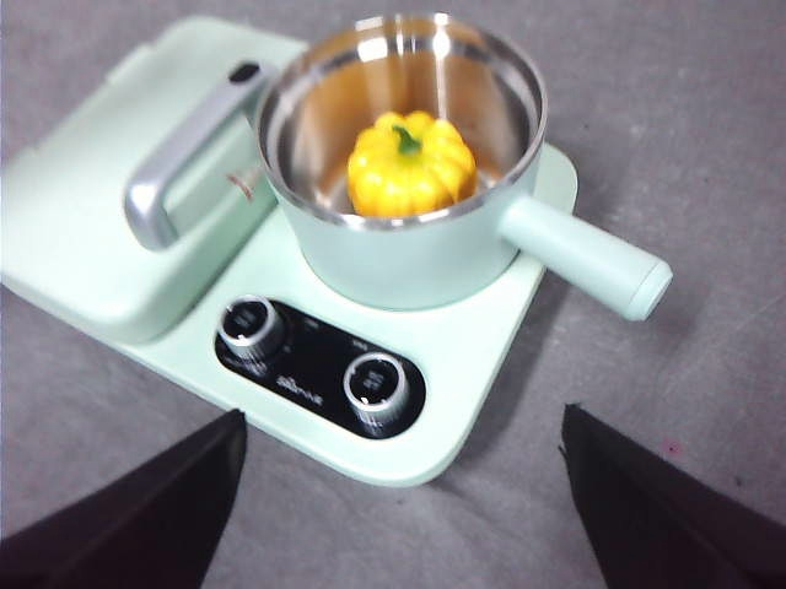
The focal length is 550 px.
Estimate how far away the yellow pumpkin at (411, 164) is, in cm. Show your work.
Physical size ≈ 7.8 cm
Opposite edges: (347, 167), (476, 161)
Size in pixels = √((476 - 347)² + (167 - 161)²) = 129 px
Depth = focal length × physical size / size in pixels = 550 × 7.8 / 129 = 33.3 cm
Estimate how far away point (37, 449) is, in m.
0.367
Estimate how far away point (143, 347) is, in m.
0.336
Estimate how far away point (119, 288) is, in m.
0.321
